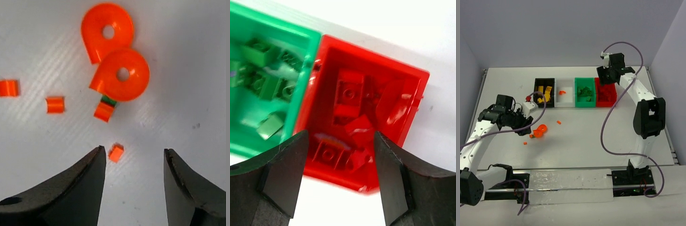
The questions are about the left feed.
How far from the camera would you say the small orange brick at (104, 111) is? Don't use digits.
Answer: Ten inches
Measure the surface at (49, 37) to the small orange brick at (104, 111), straight line. Don't use digits.
Answer: Three inches
Please tell me the depth of the surface at (112, 47) as seen from the camera. Don't use digits.
Answer: Ten inches
Which has more distance from the camera: the surface at (95, 200) or the surface at (144, 41)?
Answer: The surface at (144, 41)
